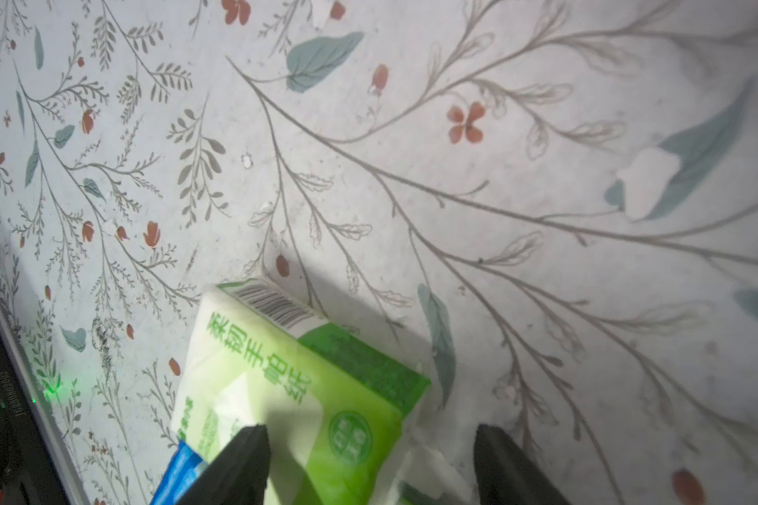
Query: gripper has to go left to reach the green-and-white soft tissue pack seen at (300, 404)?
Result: Yes.
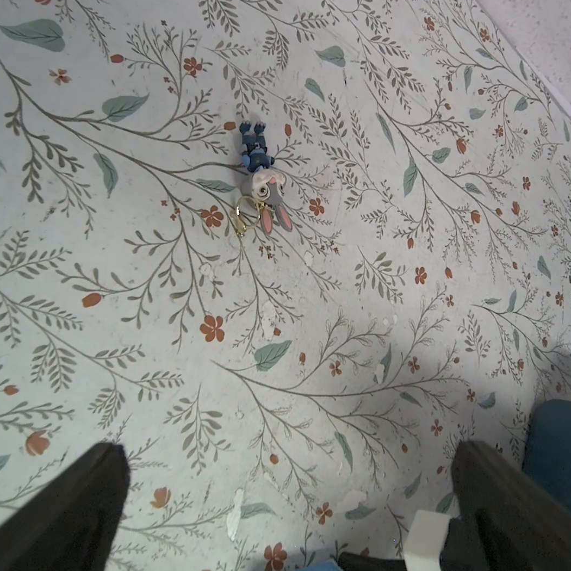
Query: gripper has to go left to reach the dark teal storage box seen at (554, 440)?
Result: No.
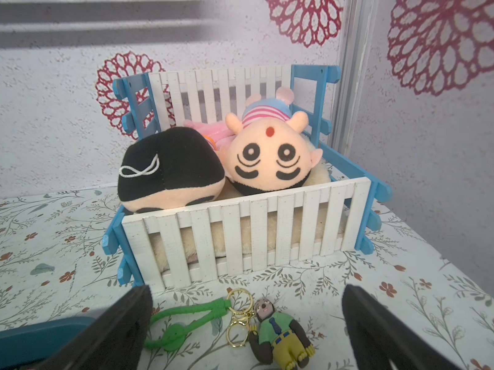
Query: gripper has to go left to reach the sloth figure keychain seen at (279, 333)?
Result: No.
